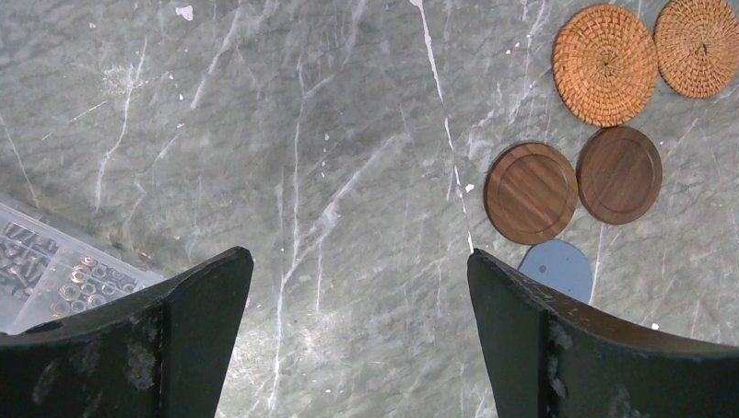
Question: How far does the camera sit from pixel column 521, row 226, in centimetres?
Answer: Around 34.8 cm.

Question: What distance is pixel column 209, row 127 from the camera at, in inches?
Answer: Around 11.8 in.

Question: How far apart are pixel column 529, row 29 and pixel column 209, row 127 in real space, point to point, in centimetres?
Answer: Around 28.0 cm.

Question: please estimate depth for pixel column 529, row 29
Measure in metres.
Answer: Around 0.342 m.

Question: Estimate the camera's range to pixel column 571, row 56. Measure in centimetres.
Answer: Around 34.6 cm.

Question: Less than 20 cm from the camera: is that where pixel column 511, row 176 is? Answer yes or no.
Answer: No.

